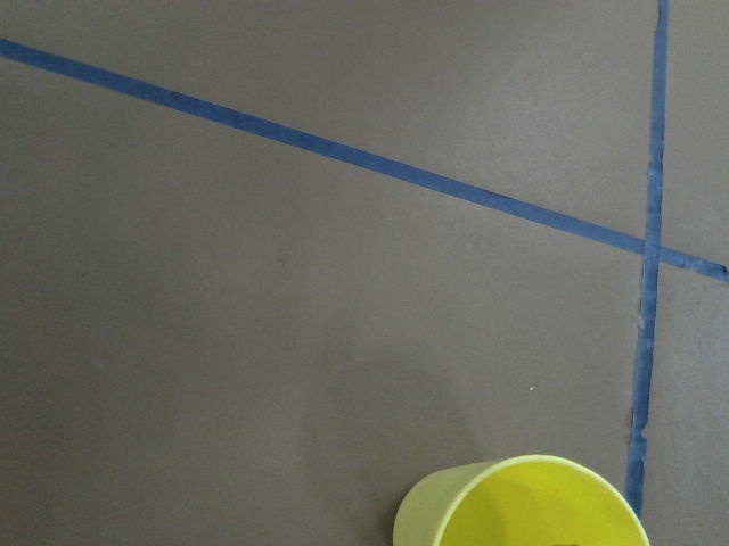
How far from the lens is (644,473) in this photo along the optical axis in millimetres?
264

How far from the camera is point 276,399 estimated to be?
23.9 cm

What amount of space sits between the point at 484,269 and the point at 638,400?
0.105 metres

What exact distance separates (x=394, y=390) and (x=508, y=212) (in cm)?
11.6

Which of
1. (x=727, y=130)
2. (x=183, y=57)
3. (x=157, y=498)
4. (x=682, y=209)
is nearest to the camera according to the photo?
(x=157, y=498)

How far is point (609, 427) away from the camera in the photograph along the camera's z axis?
0.877ft

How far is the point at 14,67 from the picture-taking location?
0.839 ft

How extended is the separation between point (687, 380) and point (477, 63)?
212 mm

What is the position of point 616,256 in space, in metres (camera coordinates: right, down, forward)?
(0.140, -0.011, 0.294)

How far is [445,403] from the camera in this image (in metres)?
0.254

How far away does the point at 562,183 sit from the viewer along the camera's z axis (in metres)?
0.299

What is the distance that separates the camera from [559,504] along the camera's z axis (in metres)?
0.220

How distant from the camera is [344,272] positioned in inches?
10.24

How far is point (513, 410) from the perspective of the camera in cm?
25.9

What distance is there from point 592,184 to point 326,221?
0.156 metres

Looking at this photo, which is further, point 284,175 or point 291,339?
point 284,175

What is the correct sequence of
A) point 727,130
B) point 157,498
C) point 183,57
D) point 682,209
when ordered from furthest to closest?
point 727,130 > point 682,209 > point 183,57 > point 157,498

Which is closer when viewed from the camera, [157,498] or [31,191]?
[157,498]

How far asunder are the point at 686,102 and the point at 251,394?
1.039 ft

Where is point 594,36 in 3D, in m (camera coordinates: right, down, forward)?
(0.145, -0.151, 0.334)

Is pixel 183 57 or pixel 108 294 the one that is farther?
pixel 183 57

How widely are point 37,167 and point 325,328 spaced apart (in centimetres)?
15.3

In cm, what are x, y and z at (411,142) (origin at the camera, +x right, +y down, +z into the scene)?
(2.5, -7.2, 28.8)
